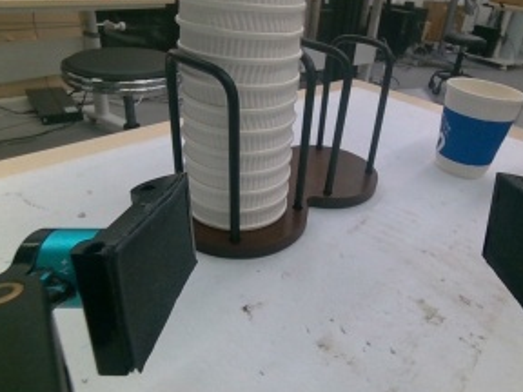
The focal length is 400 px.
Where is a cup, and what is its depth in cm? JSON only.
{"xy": [482, 104], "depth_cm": 38.5}
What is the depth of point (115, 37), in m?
2.214
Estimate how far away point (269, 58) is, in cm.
22.8
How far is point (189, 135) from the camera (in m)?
0.261
